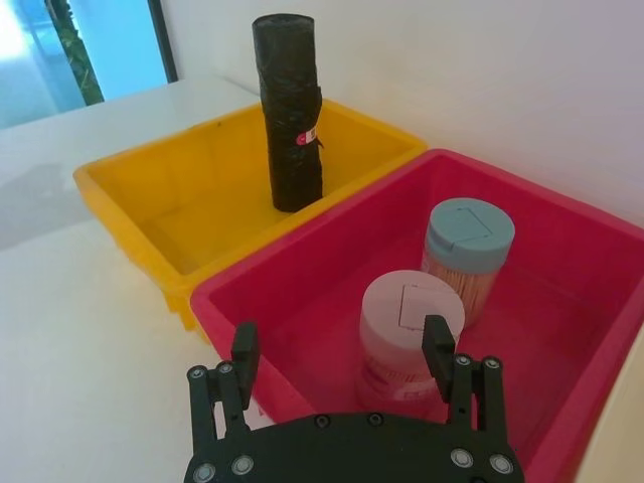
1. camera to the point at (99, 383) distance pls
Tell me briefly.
Relative to the camera, the point at (99, 383) sits at a depth of 24.8 centimeters.
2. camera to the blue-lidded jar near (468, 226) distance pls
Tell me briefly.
Relative to the camera, the blue-lidded jar near (468, 226) sits at a depth of 22.1 centimeters.
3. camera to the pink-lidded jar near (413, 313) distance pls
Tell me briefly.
Relative to the camera, the pink-lidded jar near (413, 313) sits at a depth of 18.4 centimeters.
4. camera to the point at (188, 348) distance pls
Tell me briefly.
Relative to the camera, the point at (188, 348) sits at a depth of 26.1 centimeters.
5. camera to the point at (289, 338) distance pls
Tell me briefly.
Relative to the camera, the point at (289, 338) sits at a depth of 26.7 centimeters.
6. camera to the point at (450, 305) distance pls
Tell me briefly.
Relative to the camera, the point at (450, 305) sits at a depth of 18.7 centimeters.
